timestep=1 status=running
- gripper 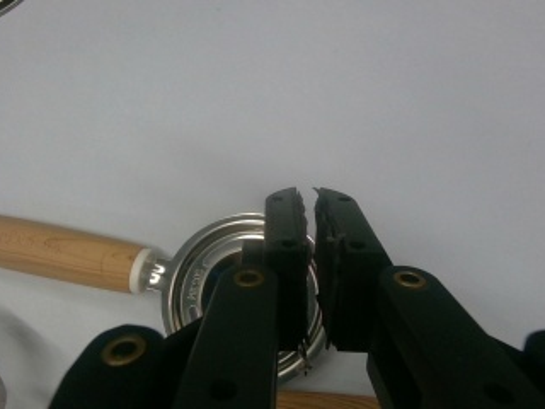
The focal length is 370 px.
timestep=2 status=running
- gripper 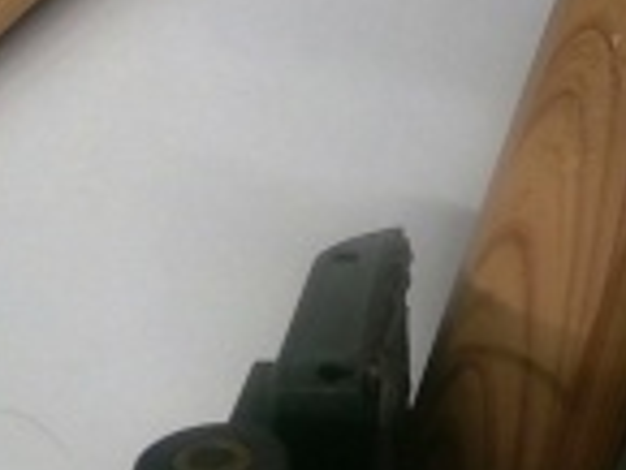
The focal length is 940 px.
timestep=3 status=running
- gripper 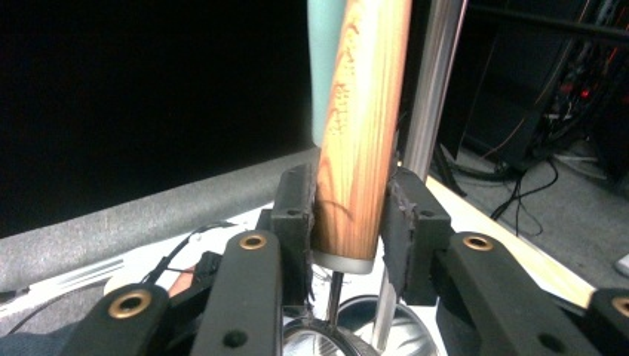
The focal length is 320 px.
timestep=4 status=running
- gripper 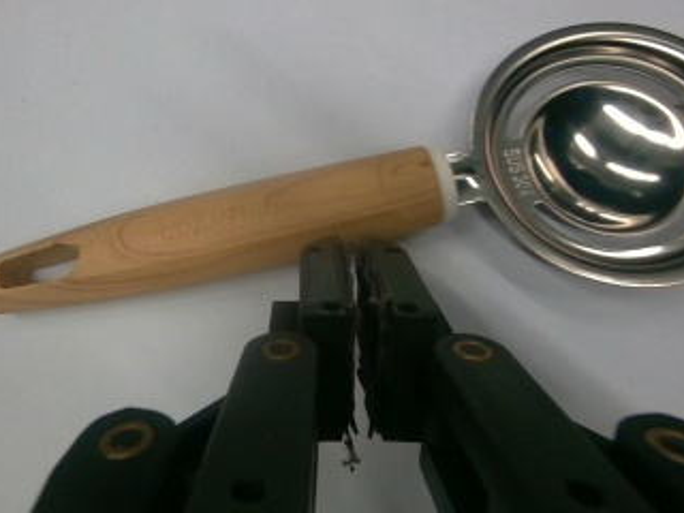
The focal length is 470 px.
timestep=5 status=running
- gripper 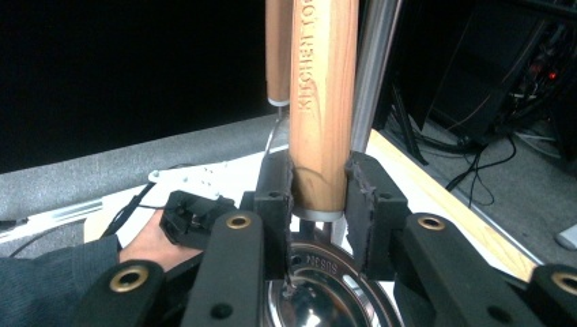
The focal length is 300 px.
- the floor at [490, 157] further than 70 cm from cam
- Yep.
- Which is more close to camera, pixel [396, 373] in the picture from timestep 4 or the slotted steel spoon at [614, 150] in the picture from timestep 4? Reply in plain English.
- That's pixel [396, 373] in the picture from timestep 4.
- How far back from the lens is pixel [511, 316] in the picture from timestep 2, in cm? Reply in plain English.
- Depth: 8.6 cm.
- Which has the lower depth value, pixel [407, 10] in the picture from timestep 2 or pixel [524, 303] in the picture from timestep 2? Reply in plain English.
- The closer one is pixel [524, 303] in the picture from timestep 2.
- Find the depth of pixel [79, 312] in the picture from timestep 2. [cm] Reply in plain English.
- It's about 14.4 cm away.
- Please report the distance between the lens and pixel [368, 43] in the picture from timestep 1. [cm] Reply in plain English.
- 24.5 cm.
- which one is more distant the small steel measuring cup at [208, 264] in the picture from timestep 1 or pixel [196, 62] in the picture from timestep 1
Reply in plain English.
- Pixel [196, 62] in the picture from timestep 1.
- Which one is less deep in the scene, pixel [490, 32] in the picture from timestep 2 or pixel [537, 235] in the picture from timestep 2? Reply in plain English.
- Pixel [537, 235] in the picture from timestep 2 sits closer.
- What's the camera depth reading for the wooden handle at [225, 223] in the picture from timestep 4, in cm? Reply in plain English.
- The depth is 11.0 cm.
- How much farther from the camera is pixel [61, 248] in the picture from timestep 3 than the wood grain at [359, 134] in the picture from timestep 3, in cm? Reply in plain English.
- Roughly 119.1 cm farther from the camera.
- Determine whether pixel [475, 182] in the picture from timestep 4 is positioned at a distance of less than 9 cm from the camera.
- Nope.
